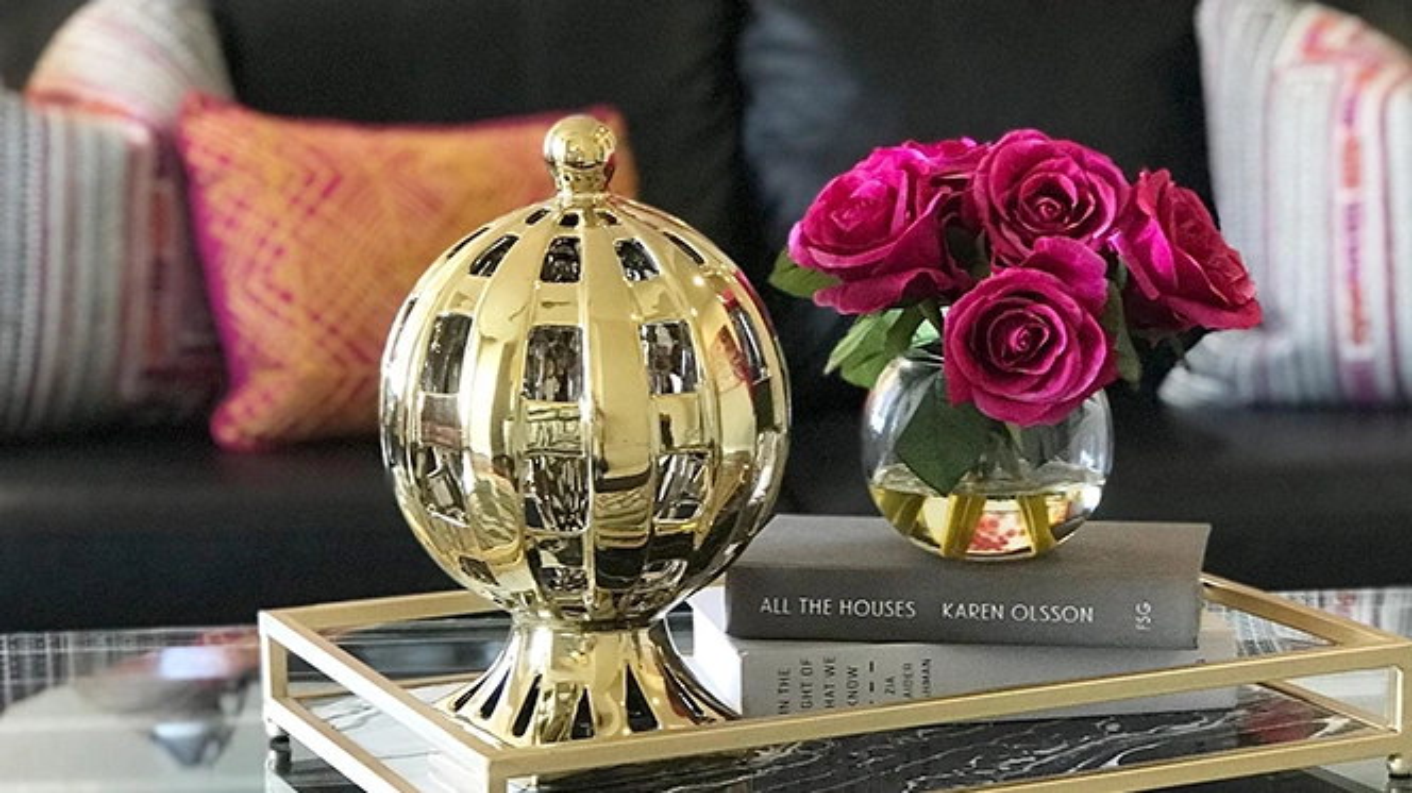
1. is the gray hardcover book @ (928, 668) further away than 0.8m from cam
yes
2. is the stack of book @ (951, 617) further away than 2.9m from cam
no
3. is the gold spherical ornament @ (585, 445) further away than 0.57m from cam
yes
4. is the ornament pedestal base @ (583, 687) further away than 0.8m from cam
yes
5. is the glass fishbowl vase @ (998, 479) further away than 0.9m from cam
yes
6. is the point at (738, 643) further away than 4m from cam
no
